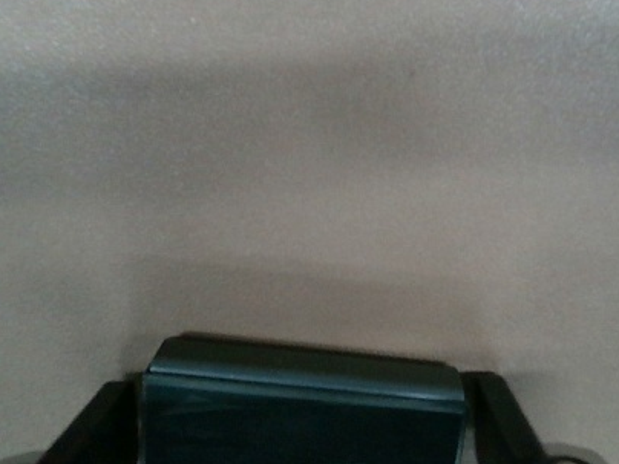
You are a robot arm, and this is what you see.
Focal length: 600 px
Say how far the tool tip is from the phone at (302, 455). 3.6 centimeters
